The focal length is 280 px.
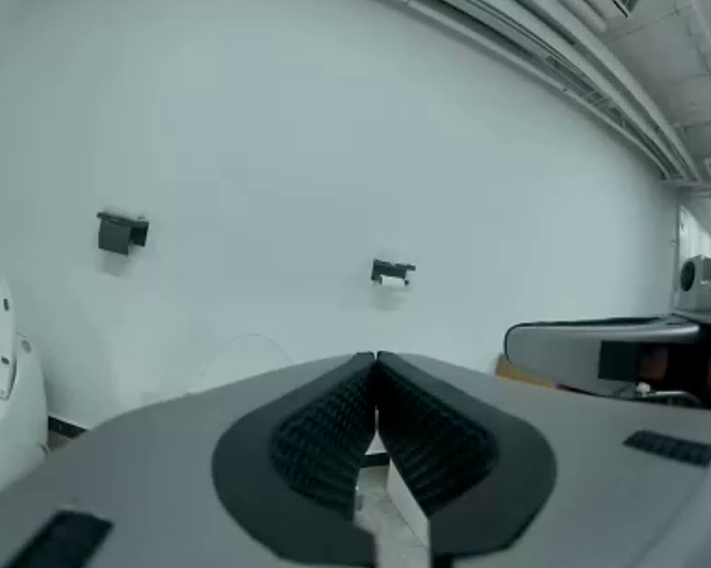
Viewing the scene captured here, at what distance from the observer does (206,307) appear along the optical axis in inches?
43.75

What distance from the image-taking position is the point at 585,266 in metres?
1.755

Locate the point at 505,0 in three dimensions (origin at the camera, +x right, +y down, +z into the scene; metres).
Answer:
(0.794, -1.425, 0.861)

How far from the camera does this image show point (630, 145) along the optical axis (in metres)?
1.829

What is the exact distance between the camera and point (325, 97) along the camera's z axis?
1061 millimetres

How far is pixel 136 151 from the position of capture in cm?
89.7

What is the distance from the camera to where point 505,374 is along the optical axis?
1.522 metres

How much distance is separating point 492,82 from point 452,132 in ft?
1.682

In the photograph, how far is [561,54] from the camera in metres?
1.087

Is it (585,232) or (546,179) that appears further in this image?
(585,232)

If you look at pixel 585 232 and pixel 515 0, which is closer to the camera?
pixel 515 0

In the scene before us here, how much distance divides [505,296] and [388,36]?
1.591 metres

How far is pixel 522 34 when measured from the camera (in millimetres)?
1078

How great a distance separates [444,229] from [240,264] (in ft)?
3.160

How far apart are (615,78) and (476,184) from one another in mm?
1440

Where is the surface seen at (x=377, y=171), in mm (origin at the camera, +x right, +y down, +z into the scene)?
(100, -505, 1195)

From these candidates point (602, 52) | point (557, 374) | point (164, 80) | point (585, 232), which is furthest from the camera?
point (585, 232)

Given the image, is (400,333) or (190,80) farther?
(400,333)

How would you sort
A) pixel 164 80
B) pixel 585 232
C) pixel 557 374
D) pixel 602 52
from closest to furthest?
pixel 557 374 < pixel 164 80 < pixel 602 52 < pixel 585 232

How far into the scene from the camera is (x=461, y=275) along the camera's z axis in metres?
1.418

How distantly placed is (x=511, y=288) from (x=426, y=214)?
72.7 cm

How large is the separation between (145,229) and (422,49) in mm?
1595

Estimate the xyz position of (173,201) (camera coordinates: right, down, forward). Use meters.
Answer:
(-0.737, -0.297, 0.990)
